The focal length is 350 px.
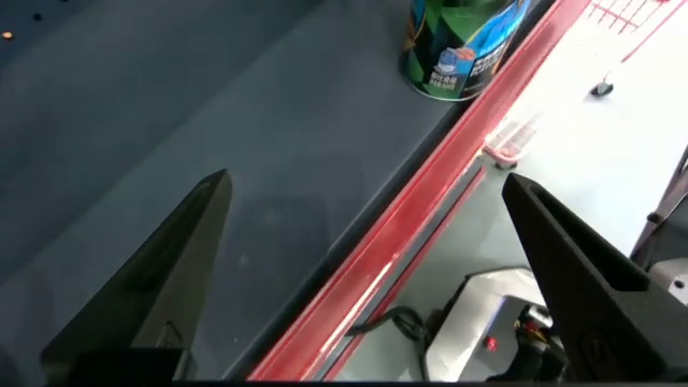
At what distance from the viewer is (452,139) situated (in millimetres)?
238

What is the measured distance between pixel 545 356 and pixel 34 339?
101.7 centimetres

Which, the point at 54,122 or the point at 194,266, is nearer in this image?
the point at 194,266

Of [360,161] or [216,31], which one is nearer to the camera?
[360,161]

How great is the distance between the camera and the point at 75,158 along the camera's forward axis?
0.800 ft

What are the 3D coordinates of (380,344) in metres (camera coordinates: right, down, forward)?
(0.109, 0.411, 1.008)

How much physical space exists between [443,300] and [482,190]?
1.333ft

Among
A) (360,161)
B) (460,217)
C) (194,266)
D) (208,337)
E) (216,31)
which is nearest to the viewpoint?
(194,266)

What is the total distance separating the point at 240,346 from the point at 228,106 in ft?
0.529

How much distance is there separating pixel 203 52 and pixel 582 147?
142.3cm

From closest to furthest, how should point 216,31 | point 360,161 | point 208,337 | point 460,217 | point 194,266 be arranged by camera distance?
point 194,266, point 208,337, point 360,161, point 216,31, point 460,217

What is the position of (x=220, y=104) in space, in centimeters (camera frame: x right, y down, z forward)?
(-8.7, -7.0, 25.4)

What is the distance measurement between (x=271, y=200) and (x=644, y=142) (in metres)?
1.594

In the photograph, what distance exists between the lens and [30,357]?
0.643ft

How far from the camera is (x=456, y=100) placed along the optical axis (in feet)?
0.786

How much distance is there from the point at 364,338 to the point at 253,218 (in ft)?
2.911

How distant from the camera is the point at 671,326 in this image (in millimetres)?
71

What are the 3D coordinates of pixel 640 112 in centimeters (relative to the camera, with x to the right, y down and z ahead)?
(114.7, -34.2, 133.9)

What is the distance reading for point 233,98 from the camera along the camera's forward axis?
0.255 metres

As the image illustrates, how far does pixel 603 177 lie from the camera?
124.6 centimetres

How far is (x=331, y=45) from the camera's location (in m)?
0.268

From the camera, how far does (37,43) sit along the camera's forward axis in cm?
27.4

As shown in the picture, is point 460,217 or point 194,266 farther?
point 460,217
